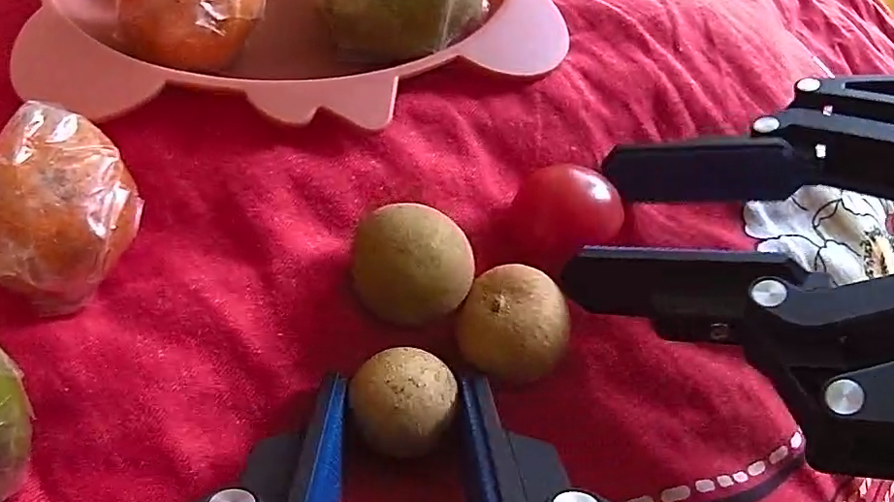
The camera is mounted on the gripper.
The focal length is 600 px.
How wide must the gripper open to fit around the brown fruit @ (403,404), in centimeters?
Answer:
2.0 centimeters.
